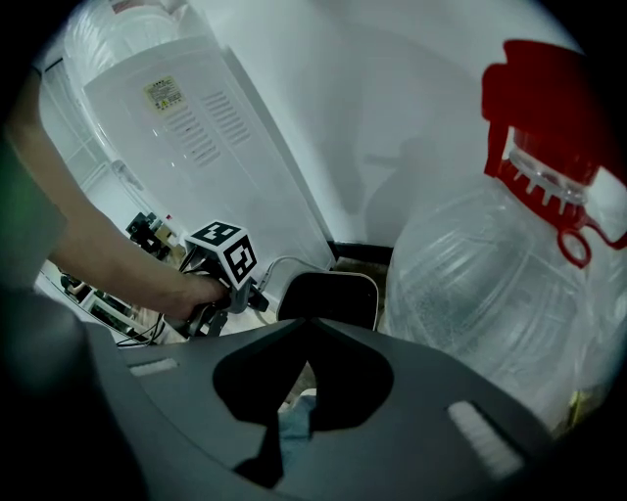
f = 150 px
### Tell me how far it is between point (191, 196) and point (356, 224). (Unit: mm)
~405 millimetres

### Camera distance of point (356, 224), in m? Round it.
0.43 metres or so.

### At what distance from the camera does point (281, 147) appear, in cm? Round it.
Looks like 31 centimetres.

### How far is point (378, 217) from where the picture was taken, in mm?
369 millimetres.

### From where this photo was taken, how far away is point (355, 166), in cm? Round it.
29 centimetres or so.

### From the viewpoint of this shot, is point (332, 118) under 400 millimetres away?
Yes

